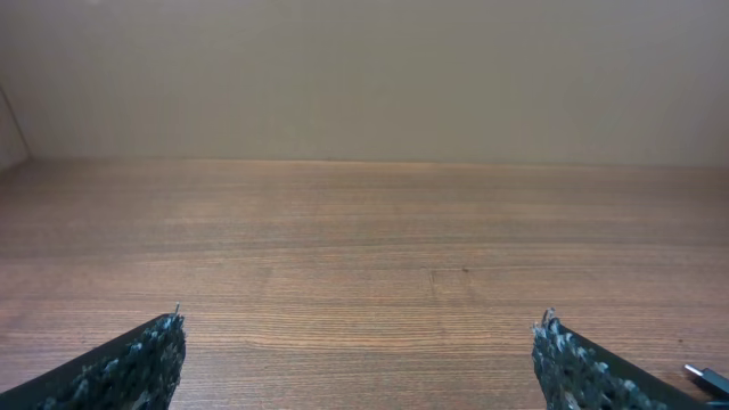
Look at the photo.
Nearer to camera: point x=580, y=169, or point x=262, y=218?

Point x=262, y=218

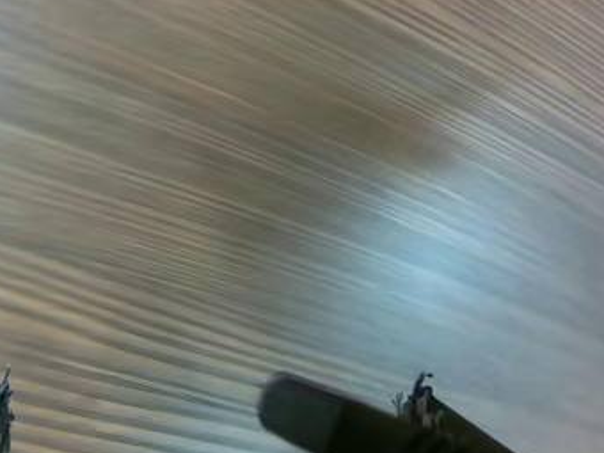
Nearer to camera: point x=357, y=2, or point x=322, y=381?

Point x=357, y=2

